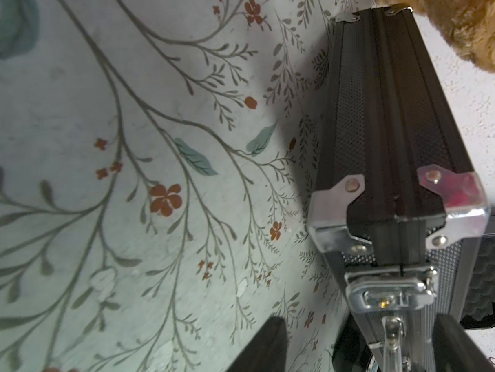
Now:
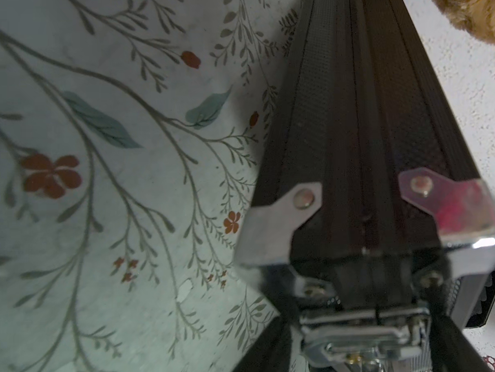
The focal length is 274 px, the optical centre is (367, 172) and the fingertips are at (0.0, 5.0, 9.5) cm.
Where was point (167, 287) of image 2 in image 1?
[231, 284]
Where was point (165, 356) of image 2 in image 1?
[227, 341]
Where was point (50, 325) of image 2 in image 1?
[160, 311]
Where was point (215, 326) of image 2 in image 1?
[262, 319]
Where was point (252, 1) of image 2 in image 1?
[293, 49]
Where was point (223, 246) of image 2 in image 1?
[269, 250]
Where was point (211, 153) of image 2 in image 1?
[262, 175]
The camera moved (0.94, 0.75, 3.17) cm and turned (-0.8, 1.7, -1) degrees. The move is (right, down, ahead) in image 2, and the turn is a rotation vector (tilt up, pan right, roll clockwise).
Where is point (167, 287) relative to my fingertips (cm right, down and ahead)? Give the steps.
Same point in image 1: (231, 284)
Lens distortion: small
Corrected for the turn = (231, 284) rotated by (0.8, -1.7, 1) degrees = (220, 279)
Parallax in x = 220 - 167 = 53 px
Pixels from centre = 220 - 367 = -147 px
Depth = (focal length * move right - pixels from centre * move ahead) / parallax = (274 * 0.94 - (-147) * 3.17) / 53 = (257.56 - (-465.99)) / 53 = 723.55 / 53 = 13.7 cm
Right of the camera: about -9.9 cm
Down from the camera: about 5.4 cm
Offset = (right, down, depth) - fingertips = (-9.9, 5.4, 13.7) - (0.0, 5.0, 9.5) = (-9.9, 0.4, 4.2) cm
If I closed now, would that point be between the fingertips? no
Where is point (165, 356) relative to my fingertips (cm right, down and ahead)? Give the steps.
Same point in image 1: (227, 341)
Lens distortion: small
Corrected for the turn = (227, 341) rotated by (0.8, -1.7, 1) degrees = (215, 336)
Parallax in x = 215 - 165 = 50 px
Pixels from centre = 215 - 367 = -152 px
Depth = (focal length * move right - pixels from centre * move ahead) / parallax = (274 * 0.94 - (-152) * 3.17) / 50 = (257.56 - (-481.84)) / 50 = 739.4 / 50 = 14.8 cm
Right of the camera: about -10.9 cm
Down from the camera: about 9.3 cm
Offset = (right, down, depth) - fingertips = (-10.9, 9.3, 14.8) - (0.0, 5.0, 9.5) = (-10.9, 4.3, 5.3) cm
If I closed now, would that point be between the fingertips? no
